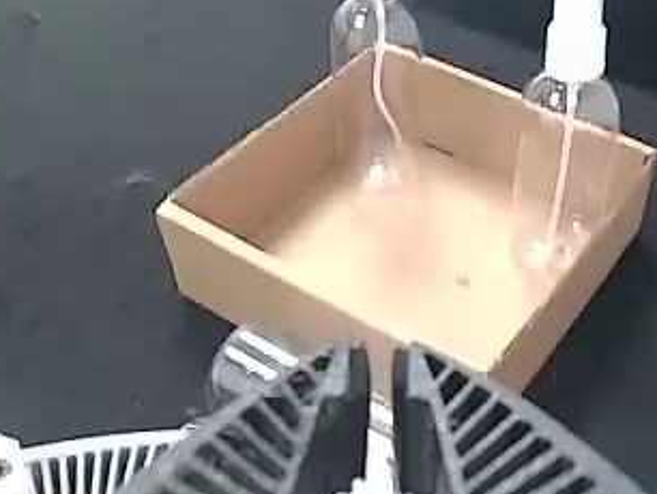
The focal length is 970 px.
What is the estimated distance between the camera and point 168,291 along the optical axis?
414 millimetres

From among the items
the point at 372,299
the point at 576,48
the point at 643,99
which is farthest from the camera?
the point at 643,99

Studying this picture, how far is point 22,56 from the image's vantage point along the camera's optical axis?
0.532 meters

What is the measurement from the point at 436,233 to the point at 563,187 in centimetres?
7.1

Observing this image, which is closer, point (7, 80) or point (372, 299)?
point (372, 299)

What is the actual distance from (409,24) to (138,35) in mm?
202

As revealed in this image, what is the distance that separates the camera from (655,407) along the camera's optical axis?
35.6 centimetres

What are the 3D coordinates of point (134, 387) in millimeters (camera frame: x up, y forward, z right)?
(-53, 384, -73)

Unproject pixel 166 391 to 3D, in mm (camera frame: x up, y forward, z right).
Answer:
(-54, 382, -61)

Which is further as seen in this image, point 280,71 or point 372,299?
point 280,71

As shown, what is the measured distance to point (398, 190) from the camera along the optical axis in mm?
437

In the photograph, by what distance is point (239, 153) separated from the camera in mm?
393

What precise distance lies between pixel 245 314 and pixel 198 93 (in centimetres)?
16.2

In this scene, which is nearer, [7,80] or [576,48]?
[576,48]

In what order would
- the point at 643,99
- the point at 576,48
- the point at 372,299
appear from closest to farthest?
the point at 576,48, the point at 372,299, the point at 643,99

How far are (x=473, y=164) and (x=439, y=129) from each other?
23mm

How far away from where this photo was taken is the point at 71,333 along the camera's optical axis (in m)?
0.405

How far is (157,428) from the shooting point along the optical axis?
37.1 cm

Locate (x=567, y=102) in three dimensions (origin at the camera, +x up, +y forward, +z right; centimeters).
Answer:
(5.3, 34.8, 8.8)

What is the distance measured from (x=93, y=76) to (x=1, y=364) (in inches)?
7.05

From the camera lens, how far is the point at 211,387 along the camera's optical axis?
35.0 cm

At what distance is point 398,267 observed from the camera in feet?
1.342

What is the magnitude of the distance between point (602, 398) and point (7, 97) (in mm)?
331
